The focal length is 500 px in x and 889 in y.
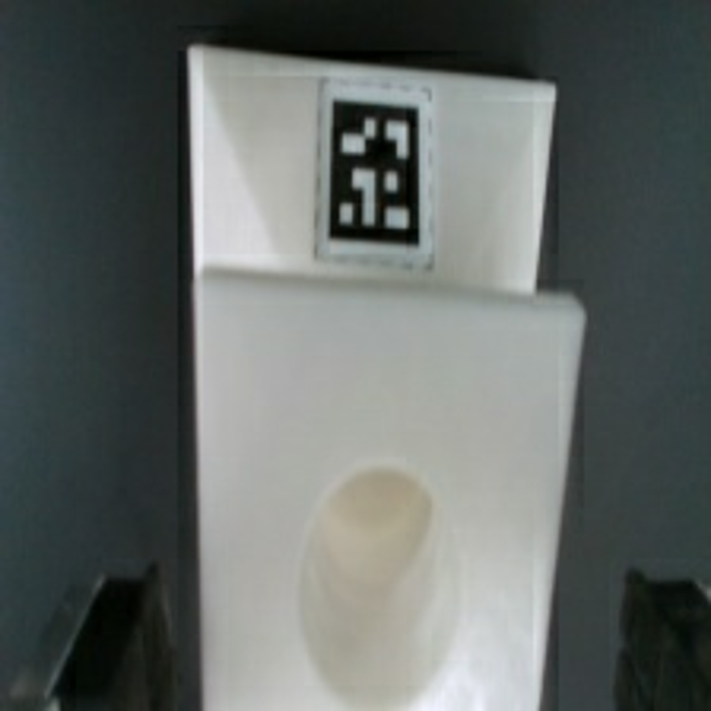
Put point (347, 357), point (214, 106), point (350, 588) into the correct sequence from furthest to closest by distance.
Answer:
point (214, 106)
point (350, 588)
point (347, 357)

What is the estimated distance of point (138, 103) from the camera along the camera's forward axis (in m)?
0.128

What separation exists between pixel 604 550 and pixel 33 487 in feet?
0.560

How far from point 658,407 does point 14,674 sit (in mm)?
202

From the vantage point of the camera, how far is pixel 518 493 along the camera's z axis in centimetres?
8.1

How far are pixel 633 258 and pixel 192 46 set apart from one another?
0.400ft

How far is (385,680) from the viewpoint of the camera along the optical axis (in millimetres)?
87

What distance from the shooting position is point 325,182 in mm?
122

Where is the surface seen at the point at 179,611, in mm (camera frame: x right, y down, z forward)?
(-56, 45, 154)

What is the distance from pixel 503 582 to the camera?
0.273 ft

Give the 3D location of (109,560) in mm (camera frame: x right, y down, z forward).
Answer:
(-75, 35, 150)

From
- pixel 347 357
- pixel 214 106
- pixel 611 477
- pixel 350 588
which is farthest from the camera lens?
pixel 611 477

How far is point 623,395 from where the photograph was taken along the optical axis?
0.147m

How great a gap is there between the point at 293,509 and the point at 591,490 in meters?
0.109

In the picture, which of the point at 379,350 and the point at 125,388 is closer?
the point at 379,350

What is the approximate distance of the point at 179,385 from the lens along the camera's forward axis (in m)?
0.141

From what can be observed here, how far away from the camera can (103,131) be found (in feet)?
0.423

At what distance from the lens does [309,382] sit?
0.076 meters

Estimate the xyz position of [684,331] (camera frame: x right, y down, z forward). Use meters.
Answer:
(0.093, -0.003, 0.144)

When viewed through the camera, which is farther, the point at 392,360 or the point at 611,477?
the point at 611,477

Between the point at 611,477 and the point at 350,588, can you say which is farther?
the point at 611,477

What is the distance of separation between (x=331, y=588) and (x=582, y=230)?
0.089 metres
